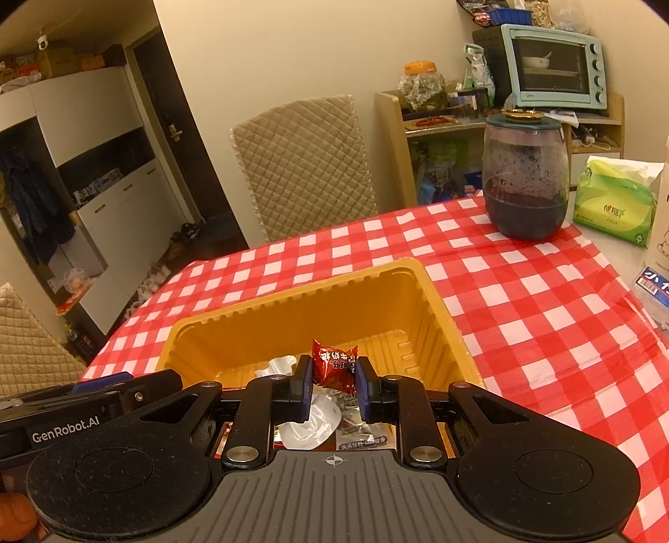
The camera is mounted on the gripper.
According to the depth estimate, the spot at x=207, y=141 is 116.7 cm from the camera.
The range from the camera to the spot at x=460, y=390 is 8.6 cm.
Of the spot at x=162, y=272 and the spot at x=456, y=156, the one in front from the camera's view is the spot at x=456, y=156.
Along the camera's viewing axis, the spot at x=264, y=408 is 7.6 cm out.
